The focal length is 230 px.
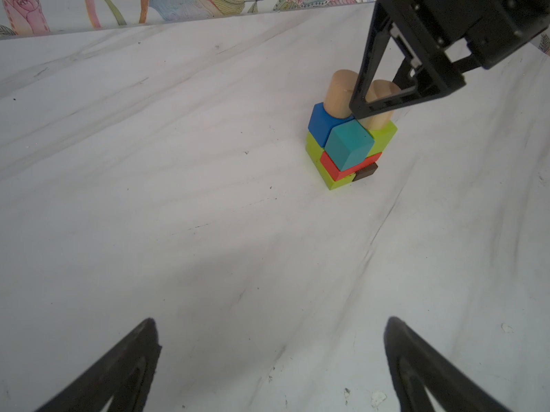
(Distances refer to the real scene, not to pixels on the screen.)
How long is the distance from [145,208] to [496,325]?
345 millimetres

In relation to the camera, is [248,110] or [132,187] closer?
[132,187]

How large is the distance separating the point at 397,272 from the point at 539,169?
0.26 m

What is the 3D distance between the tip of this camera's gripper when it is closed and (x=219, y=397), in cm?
12.0

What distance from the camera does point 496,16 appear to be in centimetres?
10.7

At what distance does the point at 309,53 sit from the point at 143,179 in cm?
31.3

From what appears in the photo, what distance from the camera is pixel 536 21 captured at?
11.4cm

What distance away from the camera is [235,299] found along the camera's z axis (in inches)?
7.99

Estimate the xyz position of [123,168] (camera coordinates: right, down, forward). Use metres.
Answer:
(-0.164, -0.038, 0.248)

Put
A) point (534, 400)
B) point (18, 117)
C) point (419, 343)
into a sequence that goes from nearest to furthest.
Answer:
point (419, 343), point (534, 400), point (18, 117)

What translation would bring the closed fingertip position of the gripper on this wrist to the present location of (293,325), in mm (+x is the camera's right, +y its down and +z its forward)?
(17, 46, 103)

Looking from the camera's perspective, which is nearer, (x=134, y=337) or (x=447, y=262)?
(x=134, y=337)

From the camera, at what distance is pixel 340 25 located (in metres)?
0.42

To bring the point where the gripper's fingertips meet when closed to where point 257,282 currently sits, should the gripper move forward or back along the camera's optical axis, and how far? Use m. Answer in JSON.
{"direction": "forward", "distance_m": 0.115}

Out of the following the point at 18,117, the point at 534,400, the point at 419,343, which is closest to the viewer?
the point at 419,343

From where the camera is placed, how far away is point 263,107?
0.31 meters

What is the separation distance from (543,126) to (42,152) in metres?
0.66

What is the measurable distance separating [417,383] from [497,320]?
0.690 feet

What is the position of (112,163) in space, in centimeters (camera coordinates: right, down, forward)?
(-17.7, -4.3, 25.0)

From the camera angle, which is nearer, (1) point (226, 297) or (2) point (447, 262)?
(1) point (226, 297)

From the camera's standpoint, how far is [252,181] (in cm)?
25.7

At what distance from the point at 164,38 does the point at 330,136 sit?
31.9 cm

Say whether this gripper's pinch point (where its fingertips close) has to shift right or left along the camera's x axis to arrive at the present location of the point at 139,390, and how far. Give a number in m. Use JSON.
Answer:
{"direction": "left", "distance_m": 0.046}

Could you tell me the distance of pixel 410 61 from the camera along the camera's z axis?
138mm

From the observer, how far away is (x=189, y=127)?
28.2 centimetres

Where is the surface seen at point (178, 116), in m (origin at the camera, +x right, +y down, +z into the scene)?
(-0.121, -0.106, 0.288)

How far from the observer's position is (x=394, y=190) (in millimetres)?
269
